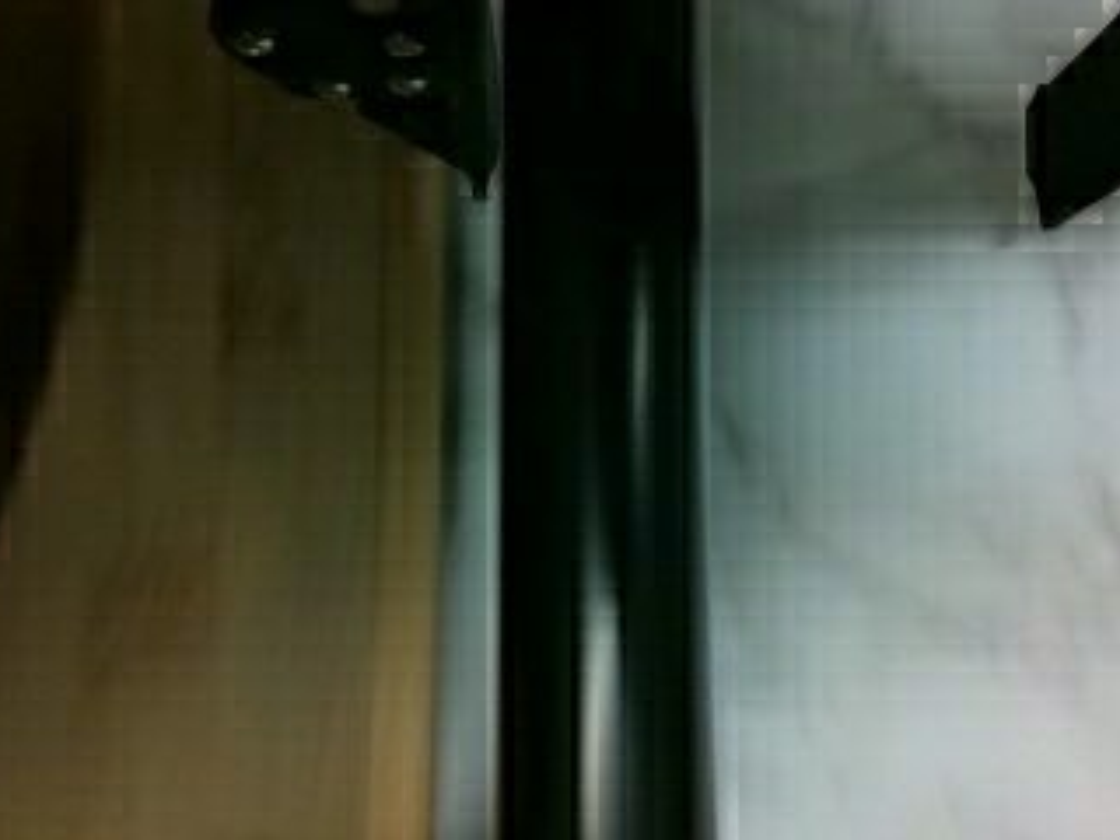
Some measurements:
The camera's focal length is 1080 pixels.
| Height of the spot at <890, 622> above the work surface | 0 mm |
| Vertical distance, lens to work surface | 196 mm |
